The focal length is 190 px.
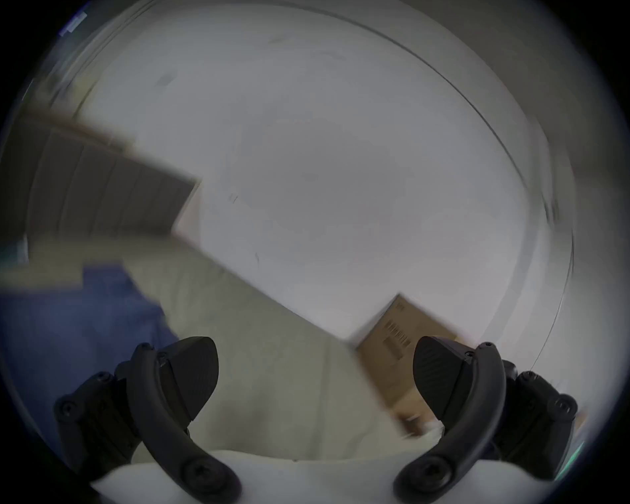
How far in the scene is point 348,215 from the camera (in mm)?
1151

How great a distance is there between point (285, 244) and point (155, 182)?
796mm

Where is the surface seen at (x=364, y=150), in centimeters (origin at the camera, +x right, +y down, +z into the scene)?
(32.9, -68.0, 111.7)

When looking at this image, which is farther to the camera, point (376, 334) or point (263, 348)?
point (376, 334)

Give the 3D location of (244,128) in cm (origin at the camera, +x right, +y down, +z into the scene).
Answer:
(-46.4, -81.4, 101.4)

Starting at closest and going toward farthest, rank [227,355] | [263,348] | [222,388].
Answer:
[222,388] < [227,355] < [263,348]

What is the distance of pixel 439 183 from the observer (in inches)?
46.68

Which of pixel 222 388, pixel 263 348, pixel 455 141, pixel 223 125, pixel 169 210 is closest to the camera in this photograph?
pixel 222 388

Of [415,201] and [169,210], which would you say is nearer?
[169,210]

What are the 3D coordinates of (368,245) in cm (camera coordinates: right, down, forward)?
(34.1, -4.5, 118.4)

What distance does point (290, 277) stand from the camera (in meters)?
1.147

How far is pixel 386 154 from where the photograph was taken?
3.719ft

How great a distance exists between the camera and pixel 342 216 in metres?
1.148

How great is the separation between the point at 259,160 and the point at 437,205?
129.3 cm

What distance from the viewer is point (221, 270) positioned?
102.5cm

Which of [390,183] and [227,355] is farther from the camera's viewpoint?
[390,183]

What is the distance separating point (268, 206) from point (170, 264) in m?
0.642

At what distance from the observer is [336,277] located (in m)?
1.182

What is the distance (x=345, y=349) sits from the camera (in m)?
1.143

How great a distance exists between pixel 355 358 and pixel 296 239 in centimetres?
85.6

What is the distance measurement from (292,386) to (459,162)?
190.1 cm

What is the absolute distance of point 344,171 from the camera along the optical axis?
1120mm

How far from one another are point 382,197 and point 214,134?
1204 millimetres
